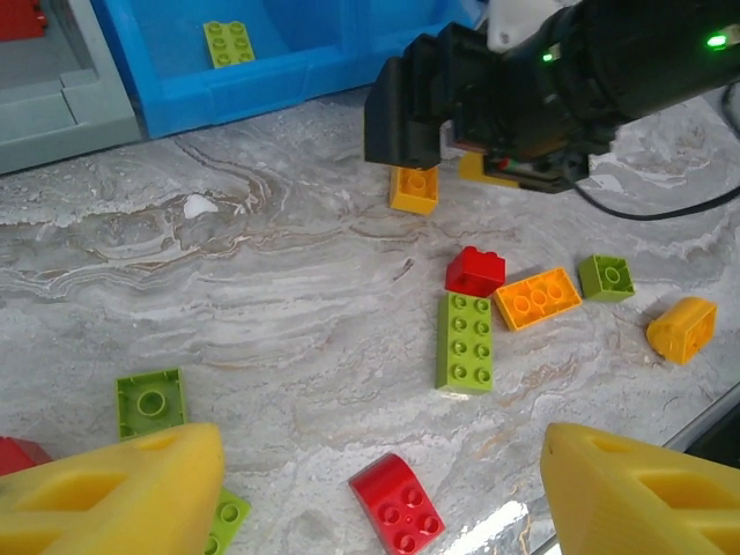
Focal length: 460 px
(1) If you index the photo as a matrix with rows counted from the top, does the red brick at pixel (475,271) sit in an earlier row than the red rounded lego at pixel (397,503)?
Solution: yes
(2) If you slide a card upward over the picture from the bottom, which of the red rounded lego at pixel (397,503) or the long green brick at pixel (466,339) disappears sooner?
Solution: the red rounded lego
